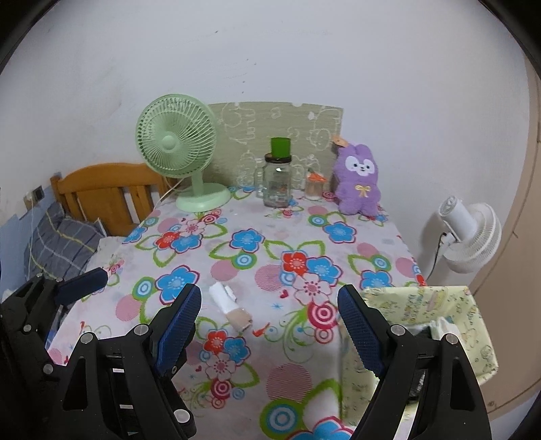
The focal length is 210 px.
Which is closer to where the photo was taken from, the point at <259, 200> or the point at <235, 298>? The point at <235, 298>
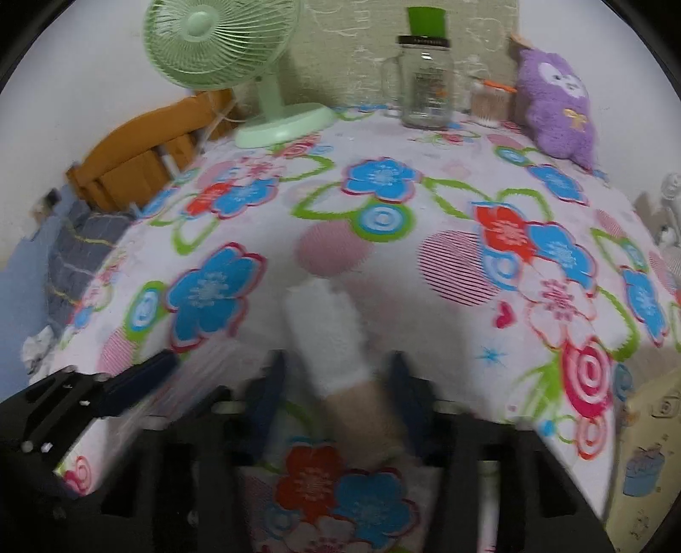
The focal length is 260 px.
Which is closer to where the photo was taken from, the point at <143, 272> or the point at <276, 481>? The point at <276, 481>
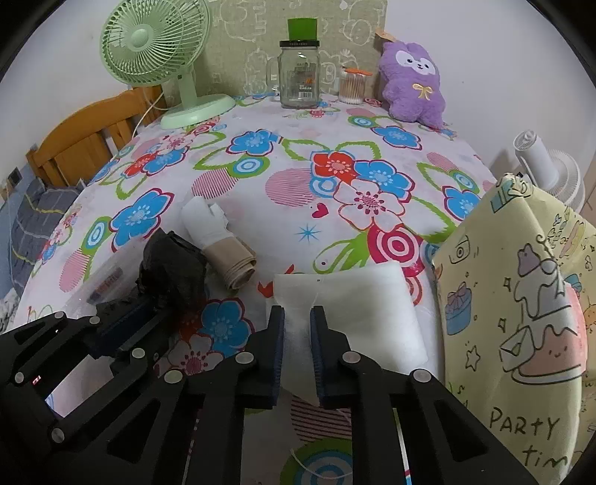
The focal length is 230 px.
Which is closer to where the photo was taken from, the point at <258, 258> or the point at <341, 360>? The point at <341, 360>
